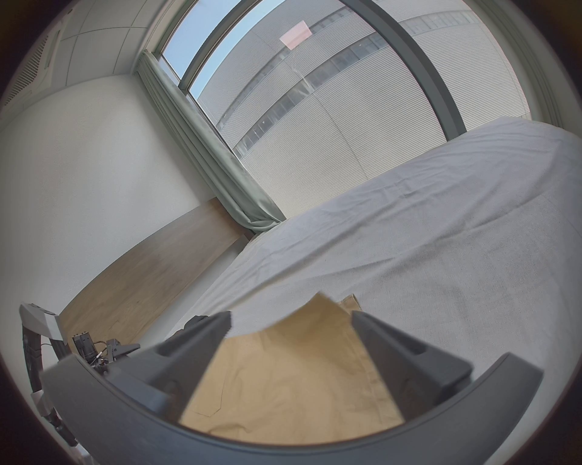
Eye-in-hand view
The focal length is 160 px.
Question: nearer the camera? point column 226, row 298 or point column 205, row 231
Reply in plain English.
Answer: I'd say point column 226, row 298.

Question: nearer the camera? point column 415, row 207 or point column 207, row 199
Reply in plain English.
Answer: I'd say point column 415, row 207.

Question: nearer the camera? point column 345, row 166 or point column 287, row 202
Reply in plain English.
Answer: I'd say point column 345, row 166.

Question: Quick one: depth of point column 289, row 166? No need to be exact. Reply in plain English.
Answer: Depth: 108 cm.

